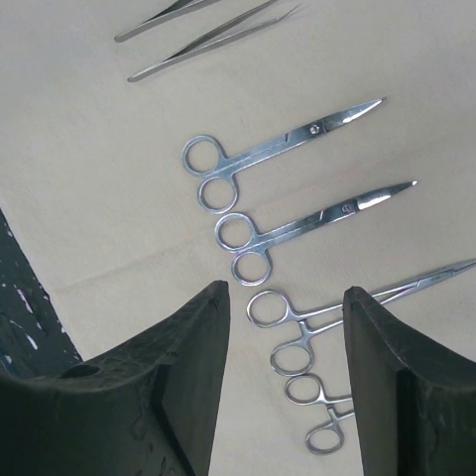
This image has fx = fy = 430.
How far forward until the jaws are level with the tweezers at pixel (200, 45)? 18.8 cm
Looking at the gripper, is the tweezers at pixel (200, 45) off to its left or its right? Left
